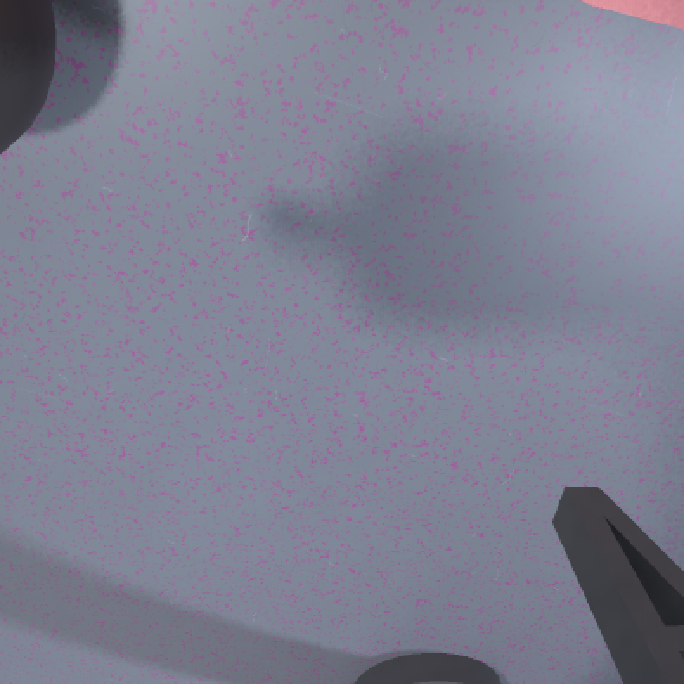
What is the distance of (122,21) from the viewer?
0.181m

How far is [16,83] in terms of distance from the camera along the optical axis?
0.470 ft

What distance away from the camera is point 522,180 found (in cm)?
21.3

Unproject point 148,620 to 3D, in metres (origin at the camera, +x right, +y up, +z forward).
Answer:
(-0.105, -0.151, 0.337)

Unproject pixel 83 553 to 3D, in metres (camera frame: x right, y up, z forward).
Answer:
(-0.126, -0.103, 0.304)

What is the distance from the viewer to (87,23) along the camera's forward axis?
0.593 ft

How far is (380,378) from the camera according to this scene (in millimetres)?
253

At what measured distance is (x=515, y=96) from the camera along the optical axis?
0.653 ft

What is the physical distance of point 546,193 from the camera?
0.216 m

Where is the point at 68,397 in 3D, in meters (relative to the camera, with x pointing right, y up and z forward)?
(-0.108, -0.022, 0.251)

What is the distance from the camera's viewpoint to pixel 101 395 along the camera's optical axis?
0.251 metres

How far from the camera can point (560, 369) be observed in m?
0.255
